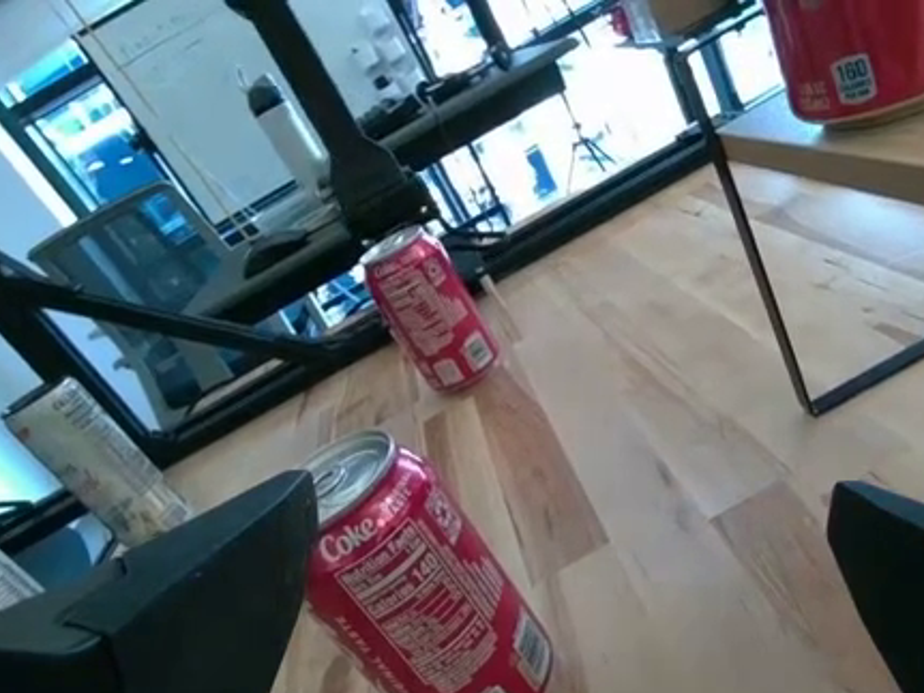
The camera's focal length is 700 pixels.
(1) How wide is the red Coca-Cola can at column 421, row 297 from the gripper's point of view in cm?
Solution: 6.6 centimeters.
